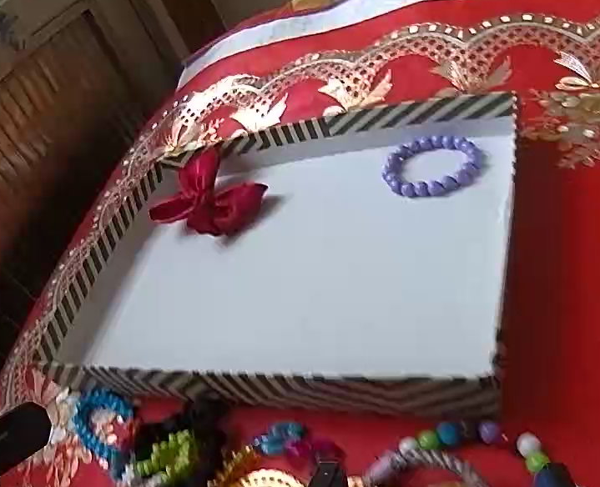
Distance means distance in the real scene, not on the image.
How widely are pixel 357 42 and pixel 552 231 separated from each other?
0.318m

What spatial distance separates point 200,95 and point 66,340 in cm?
33.3

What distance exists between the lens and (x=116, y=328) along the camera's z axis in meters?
0.381

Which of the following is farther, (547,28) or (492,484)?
(547,28)

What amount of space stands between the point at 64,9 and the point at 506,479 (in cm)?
81.6

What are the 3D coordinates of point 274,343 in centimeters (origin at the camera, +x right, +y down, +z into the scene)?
(-1.5, 5.7, 29.3)

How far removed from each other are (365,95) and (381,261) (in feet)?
0.718

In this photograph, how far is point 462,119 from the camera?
34.9 cm

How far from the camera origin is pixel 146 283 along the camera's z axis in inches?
15.95

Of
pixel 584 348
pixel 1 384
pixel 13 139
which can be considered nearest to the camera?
pixel 584 348

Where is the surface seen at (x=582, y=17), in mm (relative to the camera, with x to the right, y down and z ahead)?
(238, -223, 392)

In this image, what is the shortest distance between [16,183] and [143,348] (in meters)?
0.421

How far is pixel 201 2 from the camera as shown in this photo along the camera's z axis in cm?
89.9

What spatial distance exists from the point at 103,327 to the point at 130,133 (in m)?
0.504

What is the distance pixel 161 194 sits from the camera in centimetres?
47.9

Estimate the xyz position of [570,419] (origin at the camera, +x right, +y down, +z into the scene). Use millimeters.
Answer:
(113, 73, 186)

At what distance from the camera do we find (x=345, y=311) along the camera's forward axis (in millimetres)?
286

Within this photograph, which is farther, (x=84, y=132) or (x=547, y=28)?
(x=84, y=132)

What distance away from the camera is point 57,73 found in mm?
680

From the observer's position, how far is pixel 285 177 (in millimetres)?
420

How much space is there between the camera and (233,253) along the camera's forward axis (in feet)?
1.231

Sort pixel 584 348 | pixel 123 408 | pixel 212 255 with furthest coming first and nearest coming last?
pixel 212 255 → pixel 123 408 → pixel 584 348

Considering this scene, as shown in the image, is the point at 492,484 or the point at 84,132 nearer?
the point at 492,484
